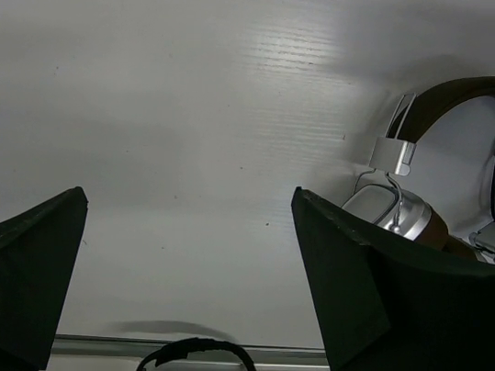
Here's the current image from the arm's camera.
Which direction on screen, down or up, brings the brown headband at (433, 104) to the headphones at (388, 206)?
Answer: Down
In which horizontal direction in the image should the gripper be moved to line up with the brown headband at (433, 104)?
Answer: Right
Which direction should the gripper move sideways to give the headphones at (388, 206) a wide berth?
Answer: Left
